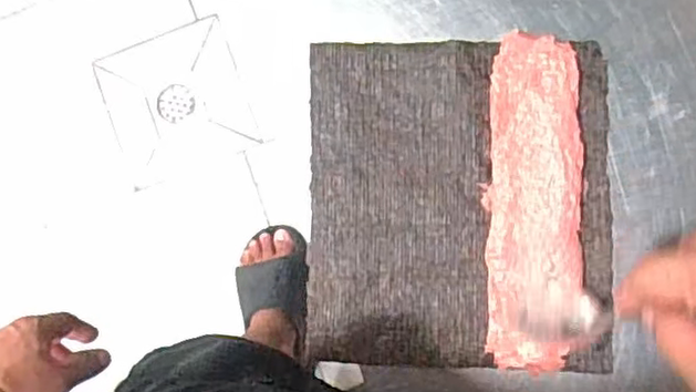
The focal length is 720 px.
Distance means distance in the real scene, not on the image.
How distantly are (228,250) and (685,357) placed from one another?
1070 millimetres

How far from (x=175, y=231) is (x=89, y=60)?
13.87 inches

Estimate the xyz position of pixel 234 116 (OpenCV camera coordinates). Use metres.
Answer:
(-0.210, -0.145, 1.325)

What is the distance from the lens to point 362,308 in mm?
452

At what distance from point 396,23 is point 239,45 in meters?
0.878

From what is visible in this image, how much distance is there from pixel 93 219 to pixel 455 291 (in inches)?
41.90

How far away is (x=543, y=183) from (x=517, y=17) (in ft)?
0.346

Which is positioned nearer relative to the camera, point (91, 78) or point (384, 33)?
point (384, 33)

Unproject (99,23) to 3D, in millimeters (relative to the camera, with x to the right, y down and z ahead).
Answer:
(-455, -314, 1309)

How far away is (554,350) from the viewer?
1.423ft

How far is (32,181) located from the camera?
54.52 inches

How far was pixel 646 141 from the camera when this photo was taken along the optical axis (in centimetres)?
44.3

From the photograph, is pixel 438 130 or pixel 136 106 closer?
pixel 438 130

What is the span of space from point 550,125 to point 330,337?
0.611ft

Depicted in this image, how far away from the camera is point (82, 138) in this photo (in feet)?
4.417

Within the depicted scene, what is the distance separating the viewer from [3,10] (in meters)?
1.367

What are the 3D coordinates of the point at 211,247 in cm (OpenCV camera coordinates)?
(-25.3, 9.5, 134.2)

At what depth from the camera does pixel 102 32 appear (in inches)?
51.59

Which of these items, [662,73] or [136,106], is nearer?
[662,73]

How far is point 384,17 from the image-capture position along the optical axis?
461 millimetres

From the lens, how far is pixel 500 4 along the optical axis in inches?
17.85
